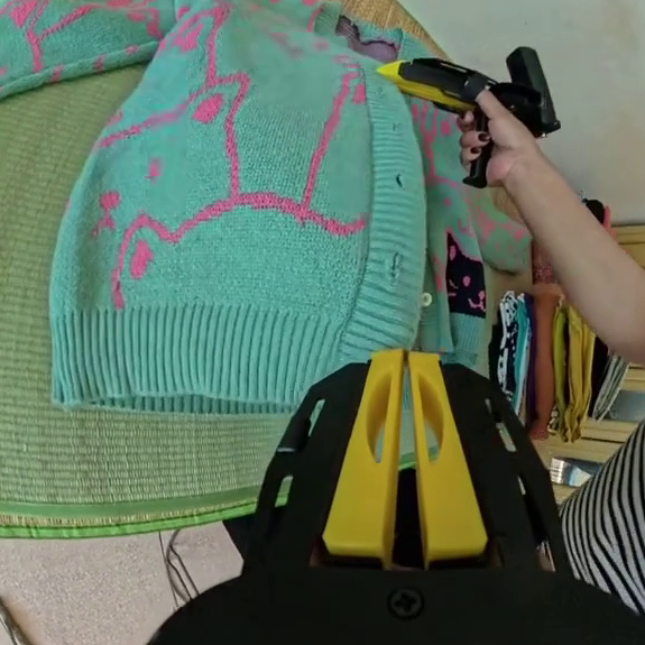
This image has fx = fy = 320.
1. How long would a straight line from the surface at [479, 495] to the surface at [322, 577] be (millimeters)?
approximately 41 millimetres
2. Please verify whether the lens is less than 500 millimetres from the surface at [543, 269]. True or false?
false
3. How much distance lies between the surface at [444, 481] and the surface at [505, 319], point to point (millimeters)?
approximately 720 millimetres
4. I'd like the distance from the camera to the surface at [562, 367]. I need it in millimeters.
approximately 550 millimetres
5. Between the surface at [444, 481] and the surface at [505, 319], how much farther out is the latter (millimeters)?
approximately 597 millimetres
